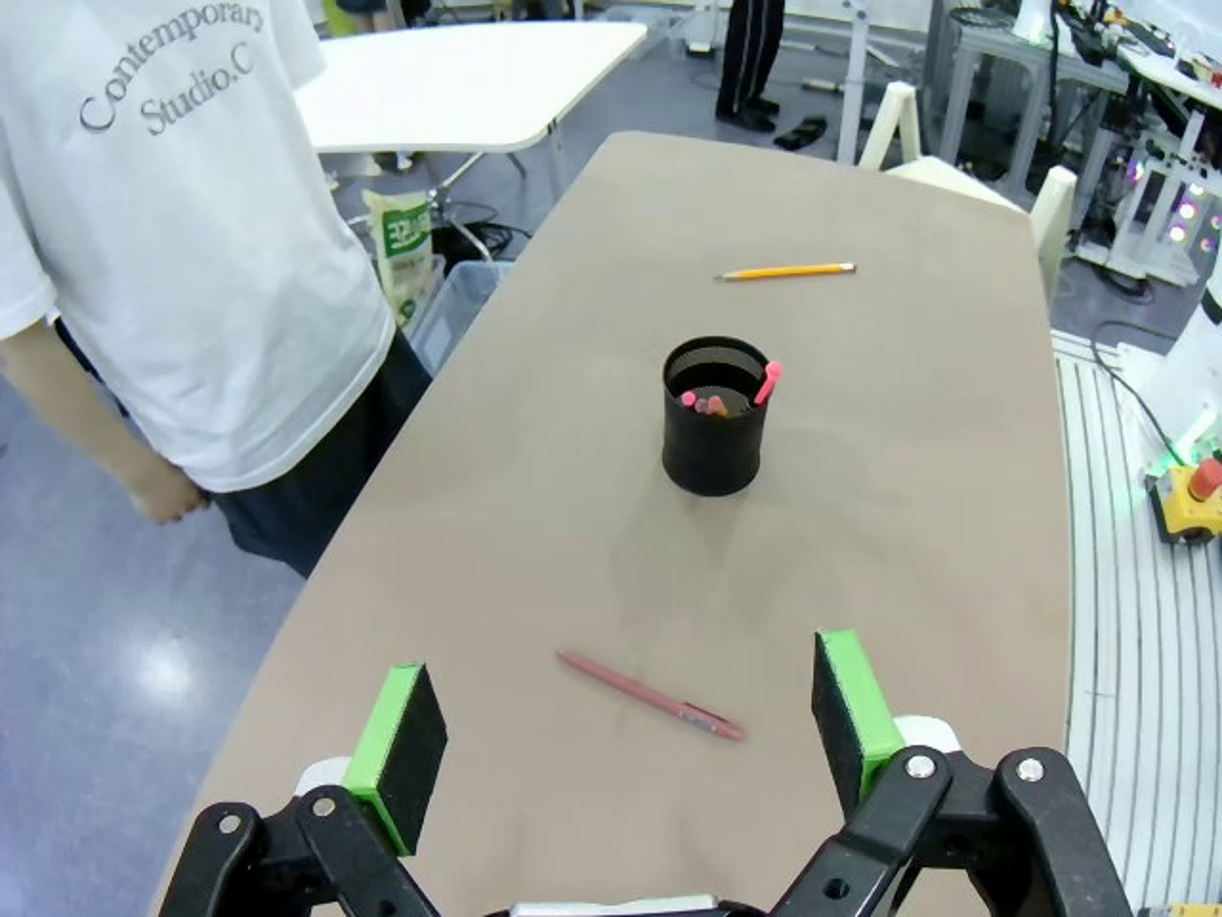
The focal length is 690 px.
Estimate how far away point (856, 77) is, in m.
2.12
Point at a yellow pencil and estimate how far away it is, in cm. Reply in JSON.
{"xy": [799, 268], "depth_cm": 71.3}
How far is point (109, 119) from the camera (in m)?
0.39
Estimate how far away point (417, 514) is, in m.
0.56
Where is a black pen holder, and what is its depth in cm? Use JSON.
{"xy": [711, 453], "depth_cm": 51.3}
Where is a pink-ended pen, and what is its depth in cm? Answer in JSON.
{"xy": [715, 725], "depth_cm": 44.4}
